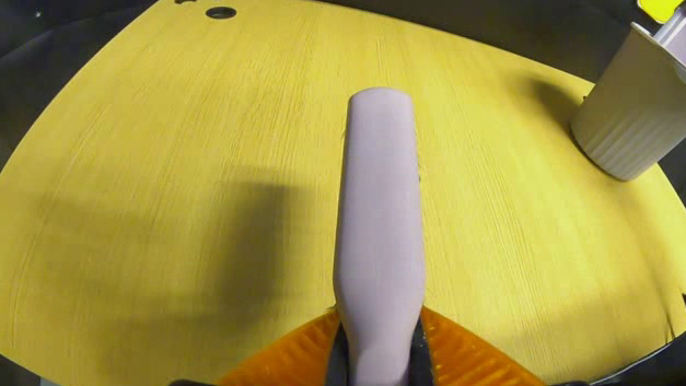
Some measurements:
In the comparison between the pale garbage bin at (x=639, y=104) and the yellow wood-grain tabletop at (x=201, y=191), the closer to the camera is the yellow wood-grain tabletop.
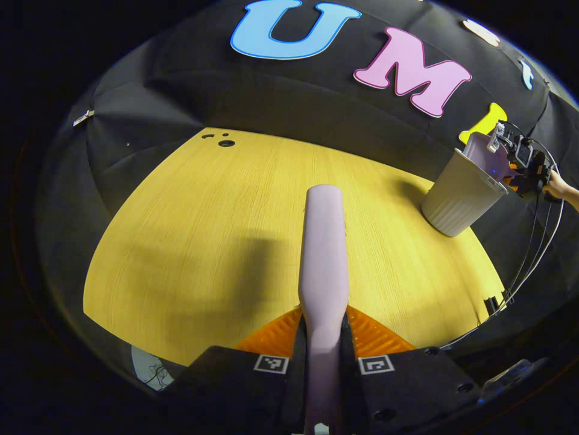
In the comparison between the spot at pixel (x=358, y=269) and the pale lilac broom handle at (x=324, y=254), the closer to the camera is the pale lilac broom handle at (x=324, y=254).
